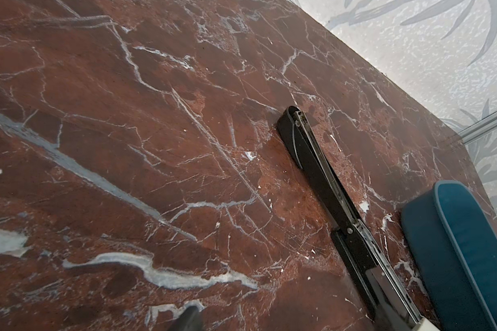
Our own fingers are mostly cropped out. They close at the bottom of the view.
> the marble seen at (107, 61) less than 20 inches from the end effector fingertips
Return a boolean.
true
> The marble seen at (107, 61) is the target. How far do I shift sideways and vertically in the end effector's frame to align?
left: 5.8 inches, up: 2.3 inches
